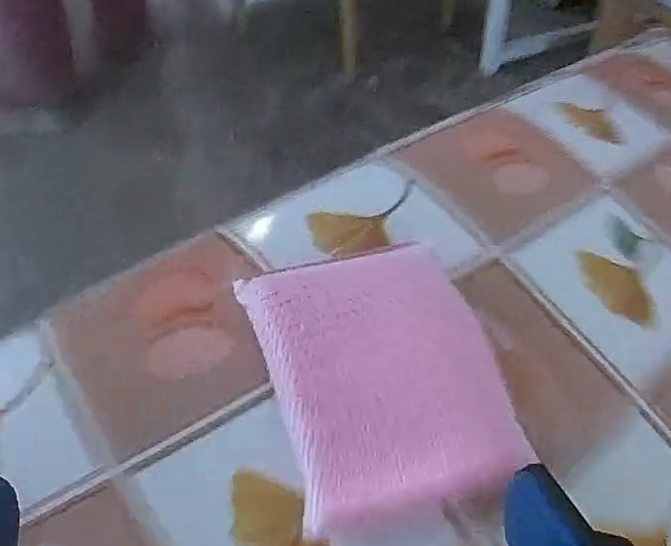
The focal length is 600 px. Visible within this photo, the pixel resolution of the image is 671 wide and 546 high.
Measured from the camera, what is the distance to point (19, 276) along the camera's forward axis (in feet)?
2.945

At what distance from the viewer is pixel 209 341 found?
24.6 cm

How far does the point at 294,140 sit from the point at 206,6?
0.650 m

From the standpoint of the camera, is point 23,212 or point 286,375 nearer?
point 286,375

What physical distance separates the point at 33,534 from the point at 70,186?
958mm

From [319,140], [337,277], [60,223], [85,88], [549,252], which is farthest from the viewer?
[85,88]

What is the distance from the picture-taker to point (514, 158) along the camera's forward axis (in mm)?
335

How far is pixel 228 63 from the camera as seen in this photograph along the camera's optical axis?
4.176 feet

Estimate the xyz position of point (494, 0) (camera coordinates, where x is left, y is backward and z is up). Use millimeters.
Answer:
(-344, -1142, 568)

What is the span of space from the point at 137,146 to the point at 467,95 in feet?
2.225

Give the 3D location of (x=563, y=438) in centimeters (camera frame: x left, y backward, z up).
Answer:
(-9.5, -22.8, -6.6)

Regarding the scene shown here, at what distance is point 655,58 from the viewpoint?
44.7cm

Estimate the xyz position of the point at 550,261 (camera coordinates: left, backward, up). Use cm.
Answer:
(-10.7, -28.7, 0.7)

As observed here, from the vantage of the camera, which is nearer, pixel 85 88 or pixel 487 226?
pixel 487 226

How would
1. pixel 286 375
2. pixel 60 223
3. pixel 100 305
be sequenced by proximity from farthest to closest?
pixel 60 223
pixel 100 305
pixel 286 375

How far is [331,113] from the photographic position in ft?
3.789

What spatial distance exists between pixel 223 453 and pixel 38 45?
1.122 meters

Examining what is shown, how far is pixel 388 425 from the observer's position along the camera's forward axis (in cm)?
19.9

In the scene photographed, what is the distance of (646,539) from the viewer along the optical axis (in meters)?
0.200

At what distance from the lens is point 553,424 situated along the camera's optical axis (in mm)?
232

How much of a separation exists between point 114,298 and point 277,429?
100 millimetres

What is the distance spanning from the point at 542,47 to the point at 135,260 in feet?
3.471
